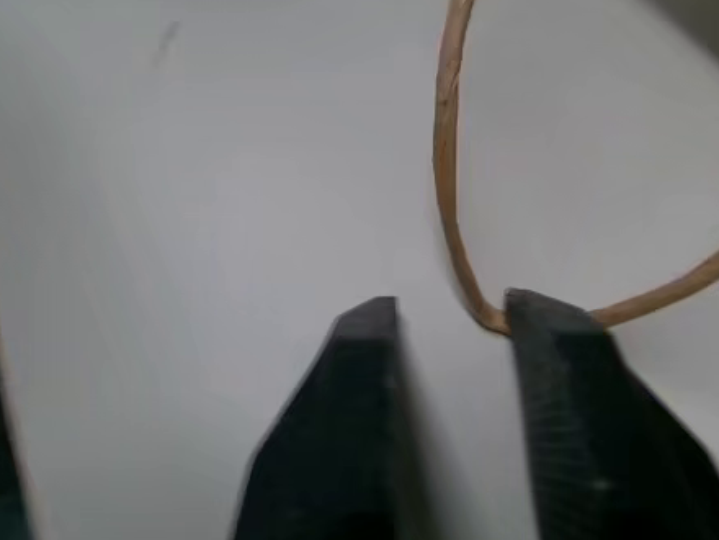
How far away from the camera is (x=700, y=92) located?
12.0 cm

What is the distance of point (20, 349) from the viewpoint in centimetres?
10.7

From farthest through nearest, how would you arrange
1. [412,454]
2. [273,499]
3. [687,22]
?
[687,22] > [412,454] > [273,499]

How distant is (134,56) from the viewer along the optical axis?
0.449 feet

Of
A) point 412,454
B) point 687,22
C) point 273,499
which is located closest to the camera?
point 273,499

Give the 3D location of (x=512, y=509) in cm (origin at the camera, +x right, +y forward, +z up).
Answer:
(2.1, 8.8, -3.3)

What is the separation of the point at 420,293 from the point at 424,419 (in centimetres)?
2.0

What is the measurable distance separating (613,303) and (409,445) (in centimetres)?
3.9

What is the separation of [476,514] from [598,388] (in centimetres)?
3.0

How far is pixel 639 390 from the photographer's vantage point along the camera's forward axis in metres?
0.070

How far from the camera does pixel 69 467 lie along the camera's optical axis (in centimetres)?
9.8

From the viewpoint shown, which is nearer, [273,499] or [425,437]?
[273,499]

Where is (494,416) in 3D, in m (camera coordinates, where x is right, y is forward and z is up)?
(0.020, 0.094, -0.021)

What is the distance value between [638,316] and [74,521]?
0.086 meters

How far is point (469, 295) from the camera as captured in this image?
100 mm

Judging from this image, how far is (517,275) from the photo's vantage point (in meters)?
0.105

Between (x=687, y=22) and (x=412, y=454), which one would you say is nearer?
(x=412, y=454)

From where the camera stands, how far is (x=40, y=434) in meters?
0.100

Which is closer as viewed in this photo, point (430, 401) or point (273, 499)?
point (273, 499)

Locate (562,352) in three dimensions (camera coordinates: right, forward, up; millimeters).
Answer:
(23, 73, -9)

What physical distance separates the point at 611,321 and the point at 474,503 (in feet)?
0.105

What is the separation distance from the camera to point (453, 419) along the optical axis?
0.309ft
